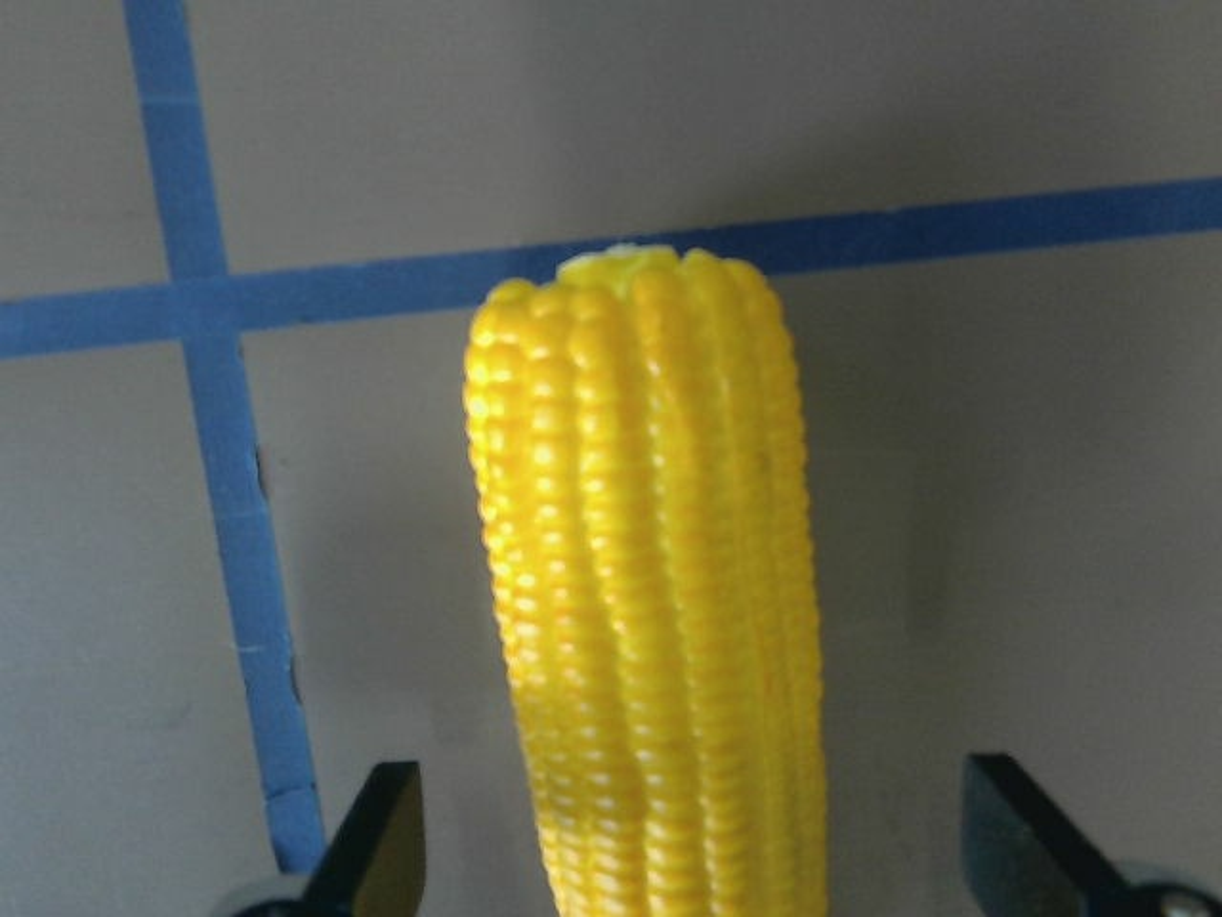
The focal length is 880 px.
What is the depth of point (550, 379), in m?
0.118
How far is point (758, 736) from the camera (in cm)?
12.8
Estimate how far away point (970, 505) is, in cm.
17.3
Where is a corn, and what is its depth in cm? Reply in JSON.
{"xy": [631, 396], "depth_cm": 11.7}
